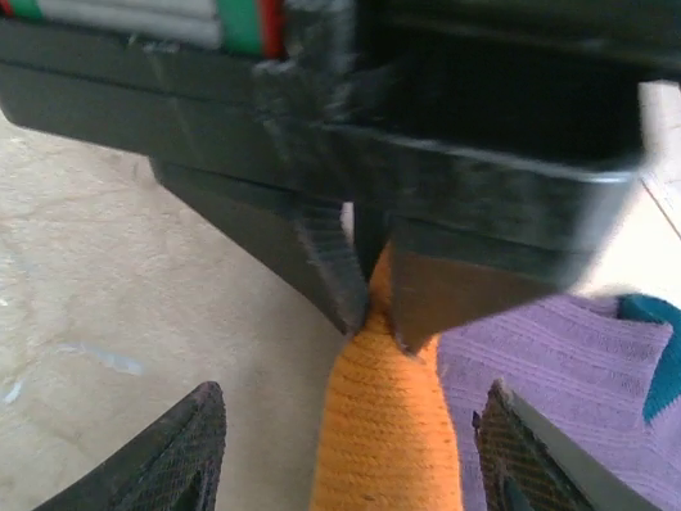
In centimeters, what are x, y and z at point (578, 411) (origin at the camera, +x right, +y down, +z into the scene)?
(8.3, 5.4, 17.5)

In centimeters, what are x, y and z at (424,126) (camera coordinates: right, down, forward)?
(0.7, -1.1, 4.3)

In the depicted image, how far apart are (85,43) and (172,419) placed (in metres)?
0.057

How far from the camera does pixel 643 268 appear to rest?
218 millimetres

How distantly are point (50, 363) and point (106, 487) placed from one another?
0.174 feet

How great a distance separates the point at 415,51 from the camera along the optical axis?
43 millimetres

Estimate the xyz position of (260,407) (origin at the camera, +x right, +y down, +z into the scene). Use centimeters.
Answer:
(-2.0, 3.7, 12.6)

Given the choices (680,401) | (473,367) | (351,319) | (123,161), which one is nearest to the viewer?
(351,319)

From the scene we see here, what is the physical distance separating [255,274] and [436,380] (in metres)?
0.053

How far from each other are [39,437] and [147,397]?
0.069 feet

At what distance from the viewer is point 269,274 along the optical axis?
13.3 cm

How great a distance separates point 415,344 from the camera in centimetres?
9.7

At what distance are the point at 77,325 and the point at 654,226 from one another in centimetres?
23.6

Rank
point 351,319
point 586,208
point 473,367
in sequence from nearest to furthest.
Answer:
point 586,208 < point 351,319 < point 473,367

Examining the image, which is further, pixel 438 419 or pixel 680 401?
pixel 680 401

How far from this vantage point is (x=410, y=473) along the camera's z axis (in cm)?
9.5

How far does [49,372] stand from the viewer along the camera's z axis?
0.347 feet

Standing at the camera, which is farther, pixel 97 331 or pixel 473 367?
pixel 473 367

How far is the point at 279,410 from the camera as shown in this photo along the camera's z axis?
0.129 meters

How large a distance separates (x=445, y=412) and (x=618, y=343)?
0.105m

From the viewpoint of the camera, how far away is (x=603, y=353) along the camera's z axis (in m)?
0.178

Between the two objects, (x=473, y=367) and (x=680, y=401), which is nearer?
(x=473, y=367)

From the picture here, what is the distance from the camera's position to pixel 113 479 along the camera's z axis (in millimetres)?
65
